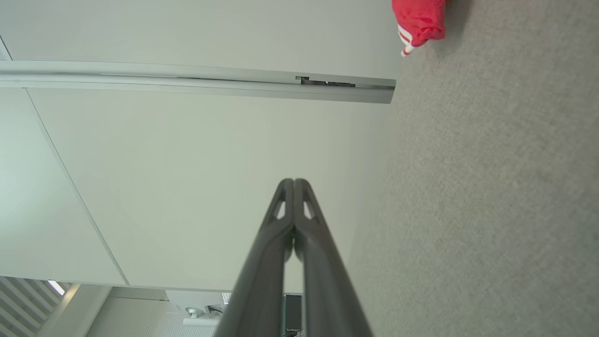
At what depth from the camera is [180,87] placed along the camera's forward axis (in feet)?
2.159

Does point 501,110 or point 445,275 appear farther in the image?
point 445,275

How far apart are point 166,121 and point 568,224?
799mm

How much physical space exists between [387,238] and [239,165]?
56.5cm

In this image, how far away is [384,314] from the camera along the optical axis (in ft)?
1.075

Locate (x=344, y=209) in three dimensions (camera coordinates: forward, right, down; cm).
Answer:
(90.9, 16.2, 14.6)

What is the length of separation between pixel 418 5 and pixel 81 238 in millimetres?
1300

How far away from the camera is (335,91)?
670 millimetres

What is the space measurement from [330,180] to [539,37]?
703 mm

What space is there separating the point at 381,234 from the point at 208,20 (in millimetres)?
580

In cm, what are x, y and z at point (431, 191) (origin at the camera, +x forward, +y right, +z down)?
(23.8, 12.5, 2.1)

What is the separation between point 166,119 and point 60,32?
30.2 centimetres

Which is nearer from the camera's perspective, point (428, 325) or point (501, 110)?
point (501, 110)

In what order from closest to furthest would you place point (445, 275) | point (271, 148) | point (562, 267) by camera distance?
point (562, 267) < point (445, 275) < point (271, 148)

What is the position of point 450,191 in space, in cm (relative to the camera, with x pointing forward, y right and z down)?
(21.1, 12.6, 1.9)

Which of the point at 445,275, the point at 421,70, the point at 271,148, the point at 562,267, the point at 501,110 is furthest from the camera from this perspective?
the point at 271,148

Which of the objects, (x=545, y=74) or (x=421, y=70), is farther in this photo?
(x=421, y=70)

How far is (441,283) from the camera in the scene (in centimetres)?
21.5

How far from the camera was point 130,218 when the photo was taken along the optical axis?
36.08 inches

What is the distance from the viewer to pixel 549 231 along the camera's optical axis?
12.9cm

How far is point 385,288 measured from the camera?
332 millimetres

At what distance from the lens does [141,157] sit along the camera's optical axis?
30.53 inches

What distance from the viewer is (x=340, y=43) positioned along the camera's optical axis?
0.601 m
